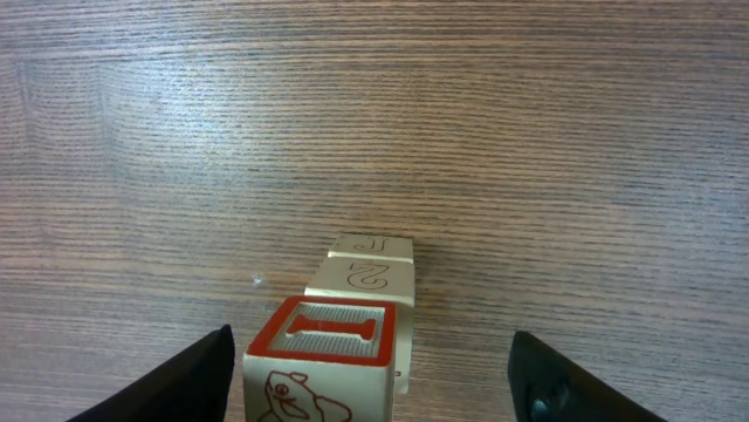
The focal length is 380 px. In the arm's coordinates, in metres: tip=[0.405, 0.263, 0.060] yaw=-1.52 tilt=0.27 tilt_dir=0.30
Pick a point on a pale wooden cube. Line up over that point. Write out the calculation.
Pale wooden cube: pixel (318, 356)
Spot straight below the gripper: (370, 349)
Offset right in the picture ≈ -0.009 m
Offset up in the picture ≈ 0.008 m
Picture right, in the arm's axes = (cos(yaw), sin(yaw)) = (cos(-1.52), sin(-1.52)) = (0.051, -0.999)
Picture up, in the arm's axes = (-sin(yaw), cos(yaw)) = (0.999, 0.051)
Move = offset right · picture right + offset up · picture up = -0.009 · (0.051, -0.999) + 0.008 · (0.999, 0.051) = (0.008, 0.009) m
New position = tip + move = (0.405, 0.263) + (0.008, 0.009) = (0.413, 0.272) m
Distance to move = √(0.008² + 0.009²) = 0.012 m
Lined up already (within 0.02 m)? 0.012 < 0.02, so yes
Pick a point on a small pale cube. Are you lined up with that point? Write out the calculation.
Small pale cube: pixel (349, 277)
Spot straight below the gripper: (370, 349)
Offset right in the picture ≈ -0.007 m
Offset up in the picture ≈ 0.011 m
Picture right, in the arm's axes = (cos(yaw), sin(yaw)) = (cos(-1.52), sin(-1.52)) = (0.051, -0.999)
Picture up, in the arm's axes = (-sin(yaw), cos(yaw)) = (0.999, 0.051)
Move = offset right · picture right + offset up · picture up = -0.007 · (0.051, -0.999) + 0.011 · (0.999, 0.051) = (0.011, 0.008) m
New position = tip + move = (0.405, 0.263) + (0.011, 0.008) = (0.416, 0.271) m
Distance to move = √(0.011² + 0.008²) = 0.014 m
Lined up (within 0.02 m)? 0.014 < 0.02, so yes
